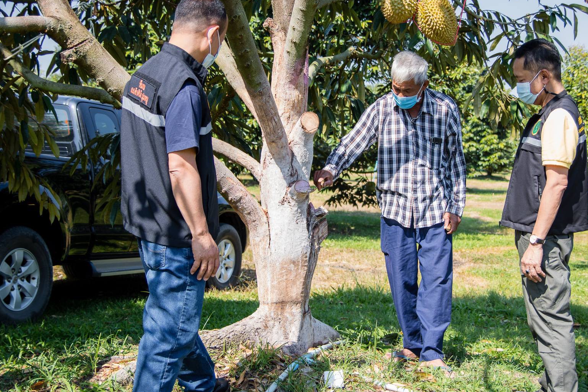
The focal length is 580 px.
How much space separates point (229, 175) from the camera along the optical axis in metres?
3.68

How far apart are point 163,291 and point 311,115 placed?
5.10 feet

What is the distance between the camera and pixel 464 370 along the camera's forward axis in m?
3.70

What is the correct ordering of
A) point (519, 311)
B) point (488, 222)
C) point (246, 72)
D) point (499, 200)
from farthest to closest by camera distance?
point (499, 200) → point (488, 222) → point (519, 311) → point (246, 72)

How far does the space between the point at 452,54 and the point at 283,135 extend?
1737mm

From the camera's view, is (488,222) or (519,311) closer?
(519,311)

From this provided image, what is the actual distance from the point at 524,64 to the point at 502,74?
3.30 ft

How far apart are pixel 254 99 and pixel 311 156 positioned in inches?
29.5

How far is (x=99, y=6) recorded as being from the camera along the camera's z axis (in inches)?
193

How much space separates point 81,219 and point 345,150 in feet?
9.14

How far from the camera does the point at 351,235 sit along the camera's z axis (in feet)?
41.7

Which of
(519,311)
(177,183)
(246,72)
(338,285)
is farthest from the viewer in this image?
(338,285)

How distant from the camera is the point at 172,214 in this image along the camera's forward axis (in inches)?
98.7

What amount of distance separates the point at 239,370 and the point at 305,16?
2.07 metres

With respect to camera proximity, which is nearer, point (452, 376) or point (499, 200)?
point (452, 376)

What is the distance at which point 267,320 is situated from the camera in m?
3.74

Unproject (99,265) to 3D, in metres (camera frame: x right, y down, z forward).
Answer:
(-1.84, 0.66, 5.60)

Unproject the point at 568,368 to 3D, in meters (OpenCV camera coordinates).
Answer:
(1.47, 0.92, 3.01)

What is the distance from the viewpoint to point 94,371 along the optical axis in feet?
11.8

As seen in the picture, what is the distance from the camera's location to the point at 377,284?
7.09 meters

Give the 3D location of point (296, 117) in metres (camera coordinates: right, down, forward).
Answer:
(0.02, -0.50, 3.70)

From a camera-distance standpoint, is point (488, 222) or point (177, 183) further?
point (488, 222)

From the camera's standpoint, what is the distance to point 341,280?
759 cm
